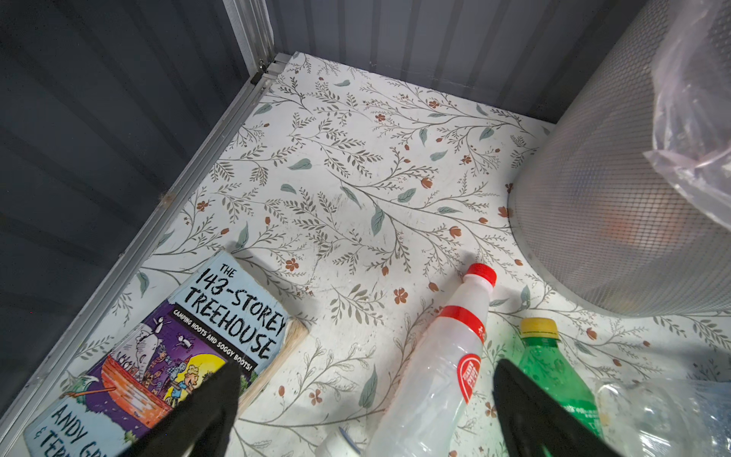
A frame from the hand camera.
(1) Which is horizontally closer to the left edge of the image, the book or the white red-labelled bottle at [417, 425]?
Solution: the book
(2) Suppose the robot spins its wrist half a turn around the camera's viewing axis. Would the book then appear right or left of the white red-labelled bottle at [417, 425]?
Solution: right
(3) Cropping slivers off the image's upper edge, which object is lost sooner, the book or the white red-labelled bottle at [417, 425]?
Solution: the book
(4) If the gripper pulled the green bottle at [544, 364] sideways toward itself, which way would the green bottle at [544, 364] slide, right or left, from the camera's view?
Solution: left
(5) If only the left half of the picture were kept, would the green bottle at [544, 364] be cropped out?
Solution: yes
